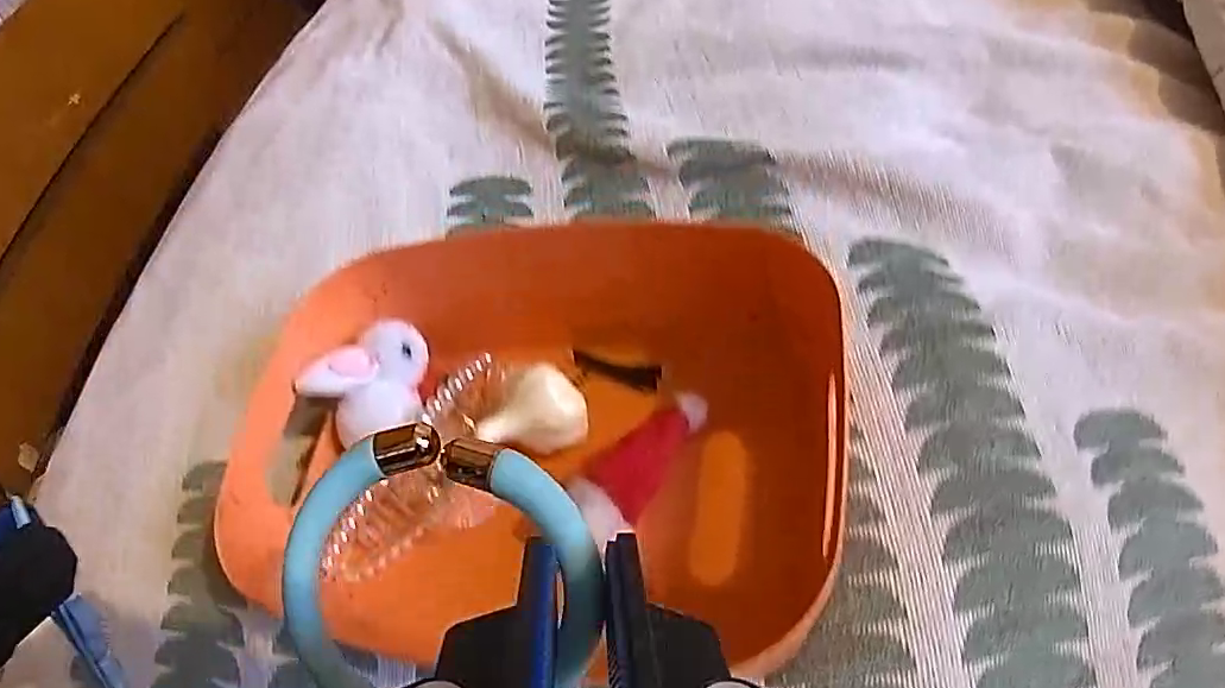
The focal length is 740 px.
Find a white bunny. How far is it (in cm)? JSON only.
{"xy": [373, 382], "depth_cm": 27.7}
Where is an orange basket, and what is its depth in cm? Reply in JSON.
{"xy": [737, 313], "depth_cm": 26.1}
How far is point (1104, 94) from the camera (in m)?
0.308
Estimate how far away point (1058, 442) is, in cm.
21.8
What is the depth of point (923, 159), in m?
0.305
